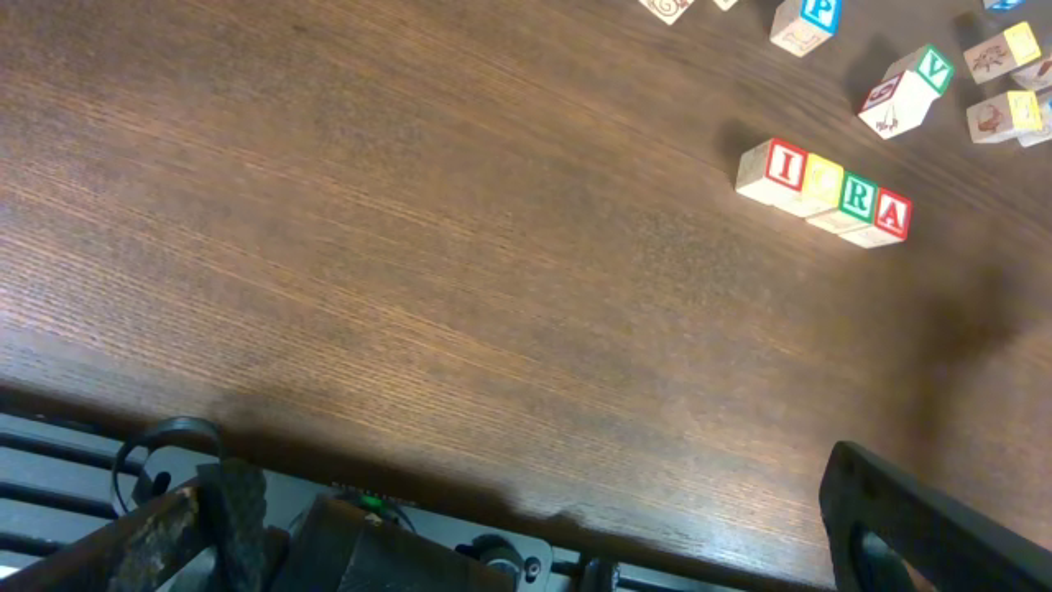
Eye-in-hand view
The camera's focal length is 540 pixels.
Would the plain wooden block at (768, 183) appear on the left or right if this photo were shown unmirrored? -> right
When a scanner sweeps this picture from top to bottom, does it reach the red-edged block at (890, 229) later than the yellow block at (1021, 38)? -> yes
Which edge should a side-to-side scan start from, right or left, if the plain wooden block at (768, 183) is meant to come after the yellow block at (1021, 38)? -> right
If the camera pans right, will the yellow block at (1021, 38) drift toward the middle of the frame? -> yes
A graduated filter darkens the photo progressively toward its bottom edge. Which of the yellow block at (1021, 38) or the plain wooden block at (768, 183) gets darkened more? -> the plain wooden block
